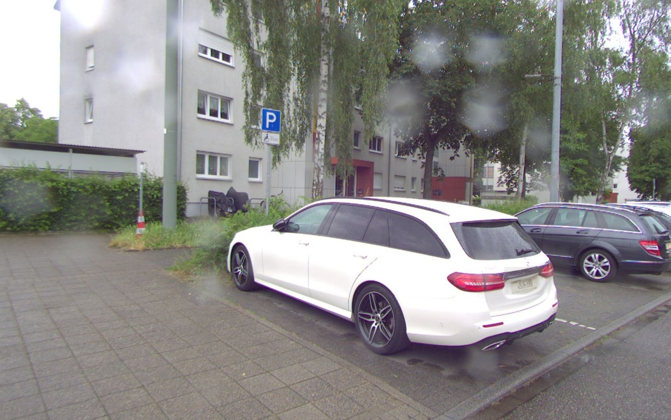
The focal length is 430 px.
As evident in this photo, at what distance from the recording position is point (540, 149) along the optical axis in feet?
99.1

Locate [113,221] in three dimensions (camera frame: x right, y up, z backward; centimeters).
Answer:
(-641, -31, -1265)

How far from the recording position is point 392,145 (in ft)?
111

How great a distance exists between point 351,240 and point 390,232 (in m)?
0.58

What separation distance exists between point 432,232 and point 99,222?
11351 mm

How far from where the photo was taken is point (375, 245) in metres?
4.41

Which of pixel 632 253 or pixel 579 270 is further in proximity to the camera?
pixel 579 270

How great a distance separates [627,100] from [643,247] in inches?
911

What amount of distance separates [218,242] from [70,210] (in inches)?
269

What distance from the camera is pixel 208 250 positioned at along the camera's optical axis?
24.5ft

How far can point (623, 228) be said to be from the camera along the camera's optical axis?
8.02 meters

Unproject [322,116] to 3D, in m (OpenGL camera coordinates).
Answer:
(-0.38, 2.72, -12.98)

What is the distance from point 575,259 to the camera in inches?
334

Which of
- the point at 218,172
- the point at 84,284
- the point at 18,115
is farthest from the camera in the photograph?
the point at 18,115

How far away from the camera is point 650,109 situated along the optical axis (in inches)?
1116

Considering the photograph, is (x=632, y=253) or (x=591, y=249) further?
(x=591, y=249)

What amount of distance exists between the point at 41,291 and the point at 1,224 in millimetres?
6879

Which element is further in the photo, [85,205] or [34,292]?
[85,205]

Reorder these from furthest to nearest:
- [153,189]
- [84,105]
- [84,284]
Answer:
[84,105] > [153,189] > [84,284]

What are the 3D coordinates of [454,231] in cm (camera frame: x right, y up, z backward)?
(109, -19, -392)

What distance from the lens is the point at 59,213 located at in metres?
11.9

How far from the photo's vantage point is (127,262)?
7.89m

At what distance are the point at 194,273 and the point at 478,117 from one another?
2371 centimetres
